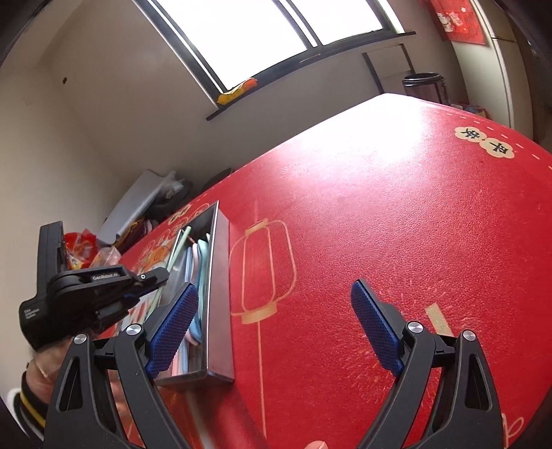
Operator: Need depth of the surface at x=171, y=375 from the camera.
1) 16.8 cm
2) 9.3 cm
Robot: 1)
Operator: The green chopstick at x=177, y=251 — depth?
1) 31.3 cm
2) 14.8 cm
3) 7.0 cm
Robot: 1)
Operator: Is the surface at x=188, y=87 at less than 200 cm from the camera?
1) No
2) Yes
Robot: 2)
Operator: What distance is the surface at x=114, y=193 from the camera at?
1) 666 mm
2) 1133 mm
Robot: 2)
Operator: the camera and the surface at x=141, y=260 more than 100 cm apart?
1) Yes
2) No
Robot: 2)
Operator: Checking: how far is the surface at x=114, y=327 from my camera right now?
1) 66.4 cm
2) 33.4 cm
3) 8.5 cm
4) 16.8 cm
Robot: 2)
